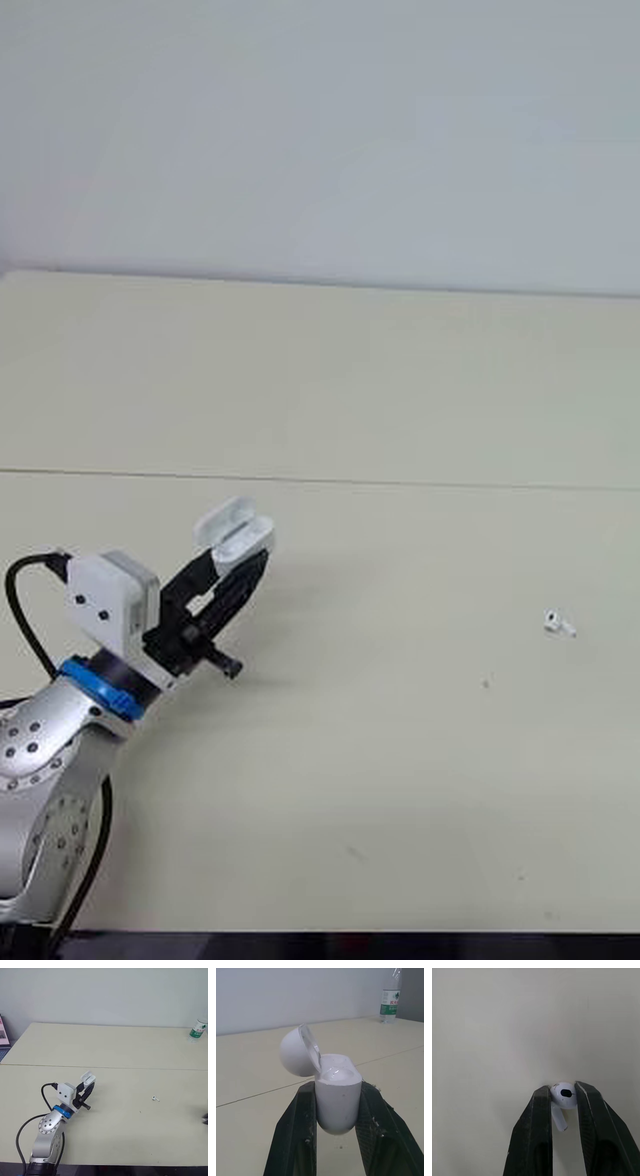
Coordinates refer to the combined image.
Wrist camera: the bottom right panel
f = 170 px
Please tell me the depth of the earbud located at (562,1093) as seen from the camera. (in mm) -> 92 mm.
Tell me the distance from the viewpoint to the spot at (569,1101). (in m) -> 0.091 m.
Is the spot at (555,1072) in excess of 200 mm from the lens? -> No.
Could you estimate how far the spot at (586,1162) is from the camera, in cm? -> 6.8 cm.
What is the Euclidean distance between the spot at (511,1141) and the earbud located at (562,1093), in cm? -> 4.0 cm.
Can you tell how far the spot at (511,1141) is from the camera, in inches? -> 2.5 in.
